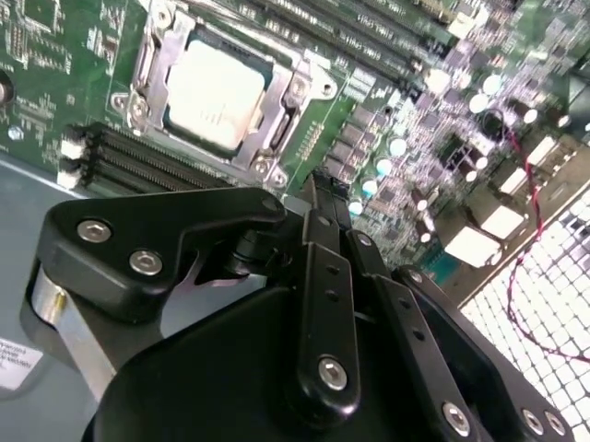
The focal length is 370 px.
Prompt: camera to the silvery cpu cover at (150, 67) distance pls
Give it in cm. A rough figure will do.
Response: Seen from the camera, the silvery cpu cover at (150, 67) lies at a depth of 18 cm.

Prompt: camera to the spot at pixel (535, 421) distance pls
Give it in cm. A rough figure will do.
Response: Seen from the camera, the spot at pixel (535, 421) lies at a depth of 8 cm.

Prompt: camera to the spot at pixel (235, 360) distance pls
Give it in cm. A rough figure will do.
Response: Seen from the camera, the spot at pixel (235, 360) lies at a depth of 6 cm.

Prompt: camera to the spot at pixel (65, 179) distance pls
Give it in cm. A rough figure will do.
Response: Seen from the camera, the spot at pixel (65, 179) lies at a depth of 20 cm.

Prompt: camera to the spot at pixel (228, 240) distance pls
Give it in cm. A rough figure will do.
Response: Seen from the camera, the spot at pixel (228, 240) lies at a depth of 11 cm.

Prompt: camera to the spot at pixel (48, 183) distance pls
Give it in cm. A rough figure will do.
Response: Seen from the camera, the spot at pixel (48, 183) lies at a depth of 21 cm.

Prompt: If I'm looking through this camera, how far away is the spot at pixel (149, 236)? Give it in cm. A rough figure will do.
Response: The depth of the spot at pixel (149, 236) is 8 cm.

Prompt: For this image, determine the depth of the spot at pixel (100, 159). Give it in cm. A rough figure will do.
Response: The distance from the camera to the spot at pixel (100, 159) comes out to 21 cm.

